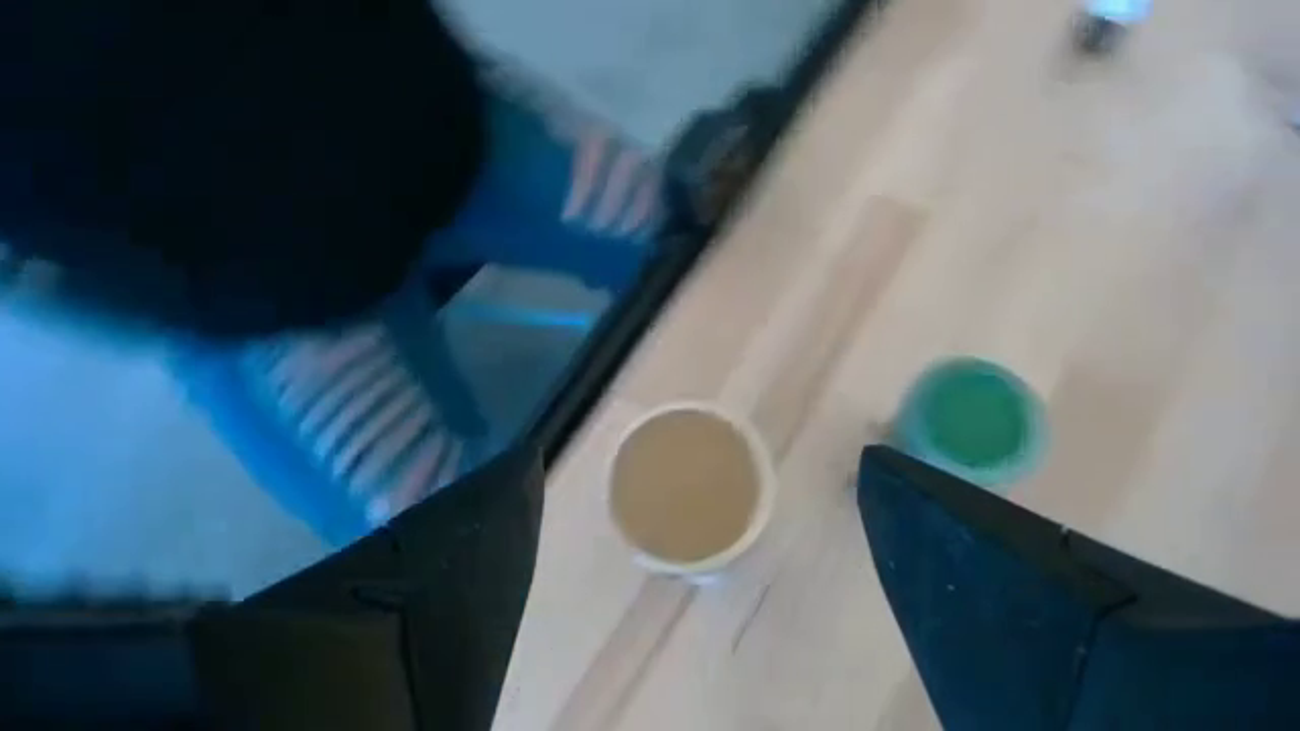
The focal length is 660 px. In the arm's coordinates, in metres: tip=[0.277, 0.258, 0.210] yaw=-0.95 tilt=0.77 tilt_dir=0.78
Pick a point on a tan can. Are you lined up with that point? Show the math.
Tan can: pixel (691, 484)
Going straight down, the gripper lands at: (734, 555)
Offset right in the picture ≈ -0.013 m
Offset up in the picture ≈ 0.024 m
Picture right, in the arm's axes = (cos(yaw), sin(yaw)) = (cos(-0.95), sin(-0.95)) = (0.582, -0.813)
Picture up, in the arm's axes = (-sin(yaw), cos(yaw)) = (0.813, 0.582)
Move = offset right * picture right + offset up * picture up = -0.013 * (0.582, -0.813) + 0.024 * (0.813, 0.582) = (0.012, 0.025) m
New position = tip + move = (0.277, 0.258) + (0.012, 0.025) = (0.289, 0.283) m
Distance to move = sqrt(0.012^2 + 0.025^2) = 0.028 m
Lined up (within 0.02 m)? 0.028 >= 0.02, so no
